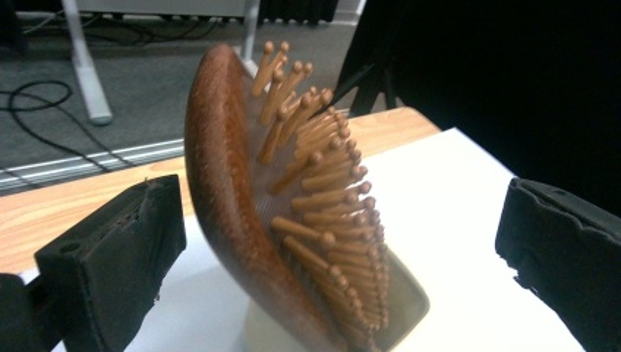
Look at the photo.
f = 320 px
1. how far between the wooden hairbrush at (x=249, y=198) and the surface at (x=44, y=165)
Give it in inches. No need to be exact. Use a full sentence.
Measured point to point, the wooden hairbrush at (x=249, y=198) and the surface at (x=44, y=165) are 49 in apart.
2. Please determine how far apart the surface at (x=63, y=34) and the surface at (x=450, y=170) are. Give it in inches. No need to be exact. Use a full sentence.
From the surface at (x=63, y=34) to the surface at (x=450, y=170) it is 72 in.
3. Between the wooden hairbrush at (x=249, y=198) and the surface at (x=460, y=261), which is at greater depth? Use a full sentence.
Comparing how far the wooden hairbrush at (x=249, y=198) and the surface at (x=460, y=261) are from the camera, the farther is the surface at (x=460, y=261).
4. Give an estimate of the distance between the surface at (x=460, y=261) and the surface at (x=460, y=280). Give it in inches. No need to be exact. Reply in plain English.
Straight-line distance, the surface at (x=460, y=261) to the surface at (x=460, y=280): 1 in.
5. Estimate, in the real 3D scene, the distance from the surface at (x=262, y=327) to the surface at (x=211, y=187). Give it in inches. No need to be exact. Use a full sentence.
The surface at (x=262, y=327) and the surface at (x=211, y=187) sit about 6 in from each other.
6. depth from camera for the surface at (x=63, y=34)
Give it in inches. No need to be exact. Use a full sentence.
The surface at (x=63, y=34) lies at roughly 58 in from the camera.
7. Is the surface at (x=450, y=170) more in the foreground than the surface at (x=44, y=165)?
yes
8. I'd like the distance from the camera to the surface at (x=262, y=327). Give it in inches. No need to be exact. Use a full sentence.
The image puts the surface at (x=262, y=327) at a depth of 7 in.
